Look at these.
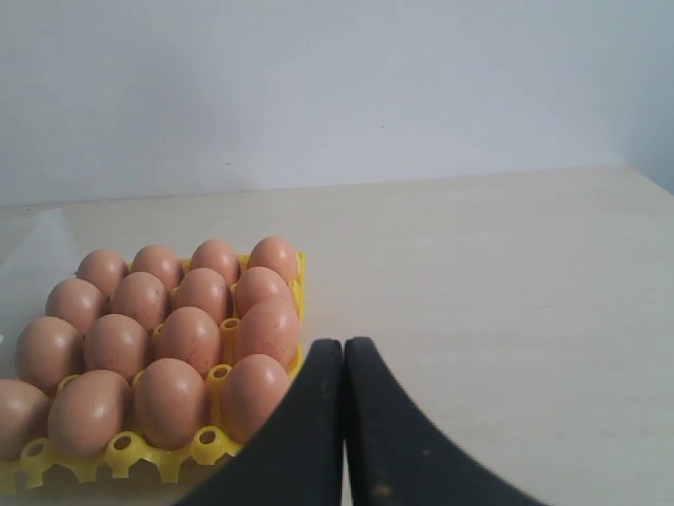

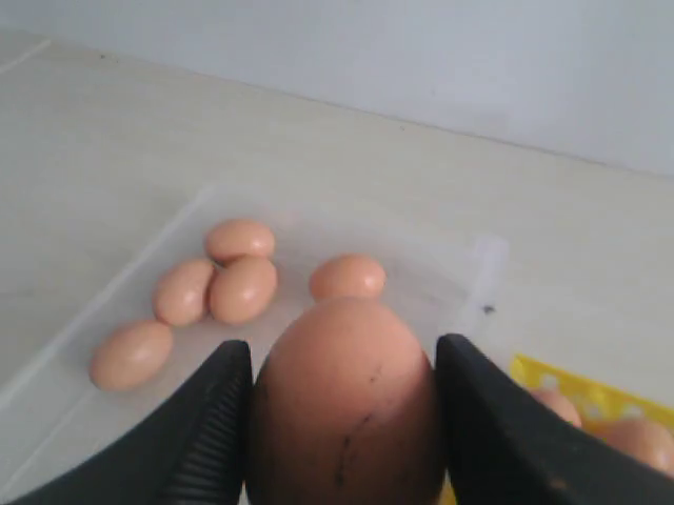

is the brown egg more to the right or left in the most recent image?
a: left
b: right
a: left
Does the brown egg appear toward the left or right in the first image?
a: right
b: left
b: left
